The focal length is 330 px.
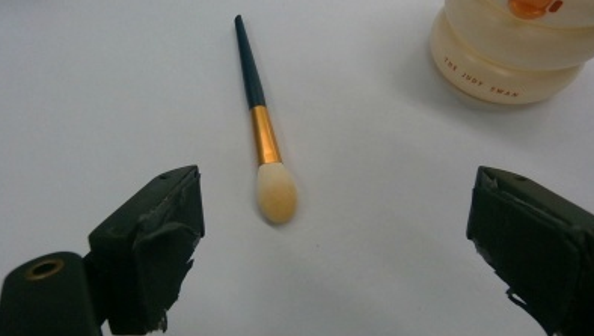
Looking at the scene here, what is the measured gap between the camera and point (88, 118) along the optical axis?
0.812 feet

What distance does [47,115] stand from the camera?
25.1 cm

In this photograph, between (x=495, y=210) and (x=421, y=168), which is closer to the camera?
(x=495, y=210)

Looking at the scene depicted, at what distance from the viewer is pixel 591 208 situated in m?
0.194

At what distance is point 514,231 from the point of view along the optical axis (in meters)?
0.075

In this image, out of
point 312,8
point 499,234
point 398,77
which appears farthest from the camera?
point 312,8

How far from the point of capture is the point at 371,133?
0.743 feet

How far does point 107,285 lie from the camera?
66 millimetres

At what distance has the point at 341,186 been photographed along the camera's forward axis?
21.0 cm

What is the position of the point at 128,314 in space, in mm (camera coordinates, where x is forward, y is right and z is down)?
(68, -35, 30)

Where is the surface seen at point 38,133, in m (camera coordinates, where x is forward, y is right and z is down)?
(0.244, -0.191, -0.026)

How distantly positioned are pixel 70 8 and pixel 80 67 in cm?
8.0

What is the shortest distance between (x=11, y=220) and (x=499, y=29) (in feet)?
1.059

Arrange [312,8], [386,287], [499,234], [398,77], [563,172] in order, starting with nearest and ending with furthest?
[499,234] → [386,287] → [563,172] → [398,77] → [312,8]

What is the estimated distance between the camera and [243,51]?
10.27 inches

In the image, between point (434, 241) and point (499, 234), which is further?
point (434, 241)

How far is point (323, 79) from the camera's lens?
9.86 inches

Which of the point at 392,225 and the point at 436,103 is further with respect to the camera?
the point at 436,103

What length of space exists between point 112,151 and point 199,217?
175 millimetres

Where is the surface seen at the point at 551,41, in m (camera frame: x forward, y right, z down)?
(0.179, 0.142, -0.071)

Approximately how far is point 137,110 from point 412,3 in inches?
9.64

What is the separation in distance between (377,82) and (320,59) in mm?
49

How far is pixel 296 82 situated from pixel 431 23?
12.8cm
